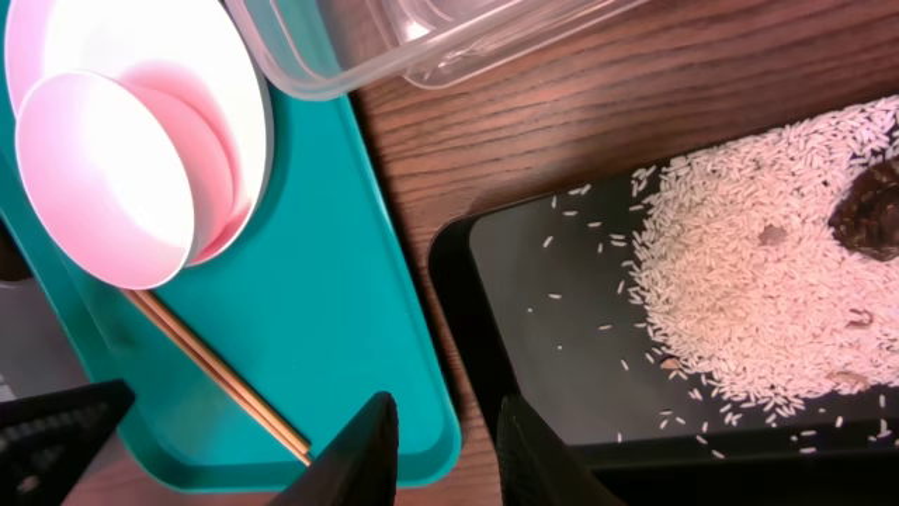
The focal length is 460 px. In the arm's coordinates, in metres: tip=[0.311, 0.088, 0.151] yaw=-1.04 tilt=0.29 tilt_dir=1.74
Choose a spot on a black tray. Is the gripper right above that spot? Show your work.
Black tray: at (497, 274)
Where the gripper would land: (527, 226)
Offset right in the image: about -0.014 m
Offset up in the image: about -0.029 m
Image right, in the arm's axes = (cos(yaw), sin(yaw)) = (cos(-1.04), sin(-1.04)) = (0.506, -0.862)
Image up, in the arm's axes = (-sin(yaw), cos(yaw)) = (0.862, 0.506)
Move = offset right * image right + offset up * image up = -0.014 * (0.506, -0.862) + (-0.029) * (0.862, 0.506) = (-0.032, -0.003) m
New position = tip + move = (0.311, 0.088) + (-0.032, -0.003) = (0.279, 0.085) m
Length of the move = sqrt((-0.032)^2 + (-0.003)^2) = 0.032 m
Lined up (within 0.02 m)? 0.032 >= 0.02, so no
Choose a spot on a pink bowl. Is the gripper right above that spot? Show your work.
Pink bowl: at (122, 180)
Where the gripper would land: (527, 226)
Offset right in the image: about -0.263 m
Offset up in the image: about 0.012 m
Image right, in the arm's axes = (cos(yaw), sin(yaw)) = (cos(-1.04), sin(-1.04)) = (0.506, -0.862)
Image up, in the arm's axes = (-sin(yaw), cos(yaw)) = (0.862, 0.506)
Move = offset right * image right + offset up * image up = -0.263 * (0.506, -0.862) + 0.012 * (0.862, 0.506) = (-0.123, 0.233) m
New position = tip + move = (0.311, 0.088) + (-0.123, 0.233) = (0.188, 0.321) m
Length of the move = sqrt((-0.123)^2 + 0.233^2) = 0.263 m
Lined up (within 0.02 m)? 0.263 >= 0.02, so no
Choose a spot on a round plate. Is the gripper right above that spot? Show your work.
Round plate: at (163, 44)
Where the gripper would land: (527, 226)
Offset right in the image: about -0.211 m
Offset up in the image: about 0.093 m
Image right, in the arm's axes = (cos(yaw), sin(yaw)) = (cos(-1.04), sin(-1.04)) = (0.506, -0.862)
Image up, in the arm's axes = (-sin(yaw), cos(yaw)) = (0.862, 0.506)
Move = offset right * image right + offset up * image up = -0.211 * (0.506, -0.862) + 0.093 * (0.862, 0.506) = (-0.027, 0.229) m
New position = tip + move = (0.311, 0.088) + (-0.027, 0.229) = (0.284, 0.317) m
Length of the move = sqrt((-0.027)^2 + 0.229^2) = 0.231 m
Lined up (within 0.02 m)? 0.231 >= 0.02, so no
